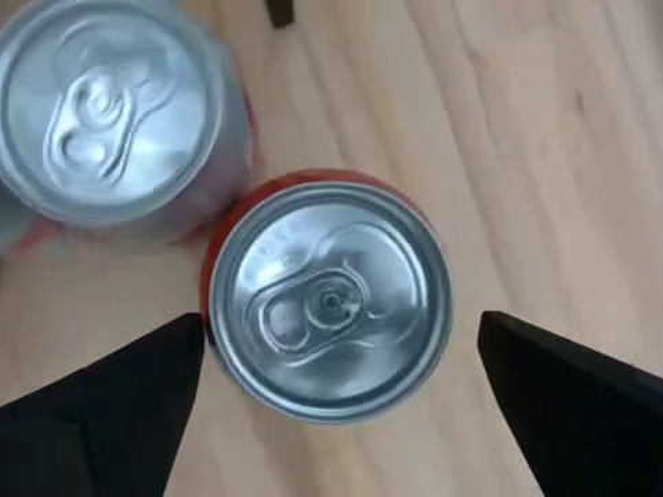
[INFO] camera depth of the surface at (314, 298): 10.1cm
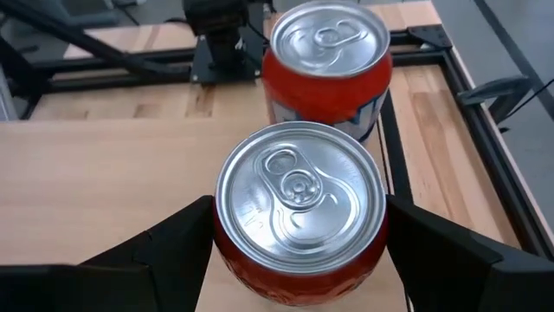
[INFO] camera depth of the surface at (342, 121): 13.6cm
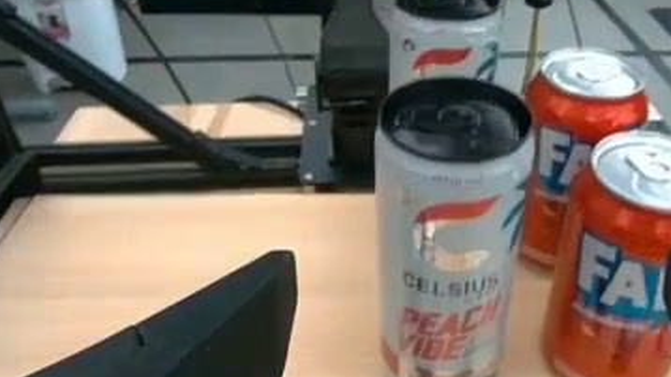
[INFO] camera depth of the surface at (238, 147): 71.2cm
